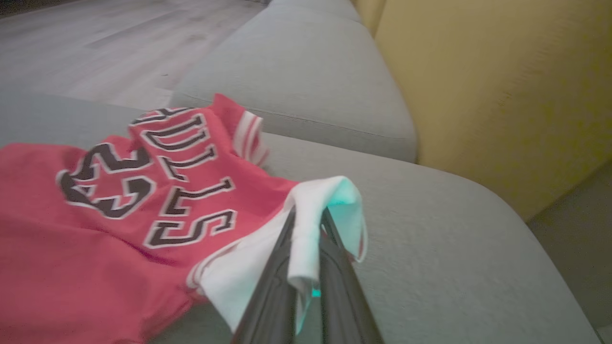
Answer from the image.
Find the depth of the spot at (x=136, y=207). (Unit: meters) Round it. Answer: Approximately 0.18 m.
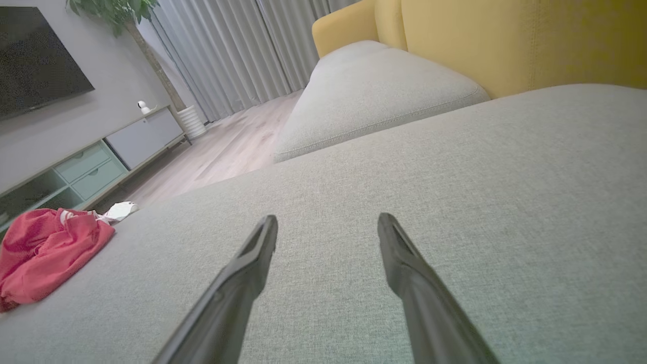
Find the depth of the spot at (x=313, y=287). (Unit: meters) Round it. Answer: Approximately 0.20 m.
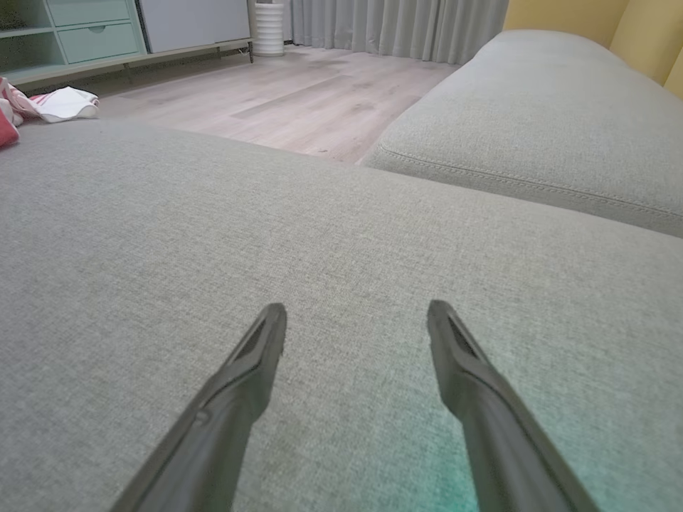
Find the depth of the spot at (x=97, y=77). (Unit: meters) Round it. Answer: Approximately 2.18 m.
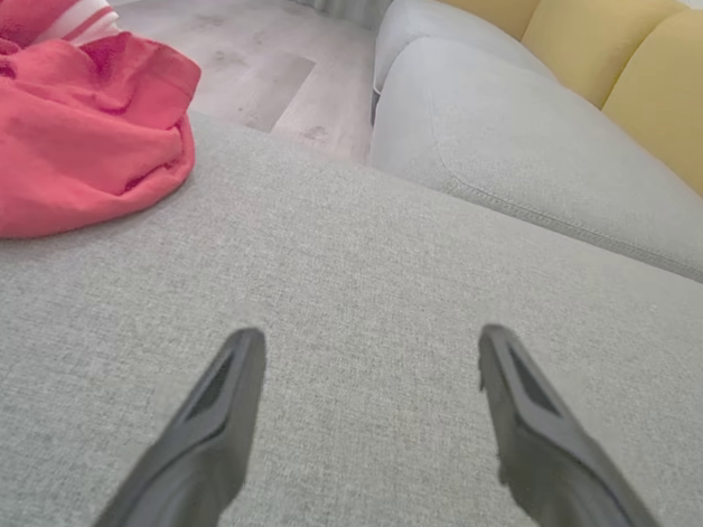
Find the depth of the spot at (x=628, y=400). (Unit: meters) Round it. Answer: Approximately 0.26 m.
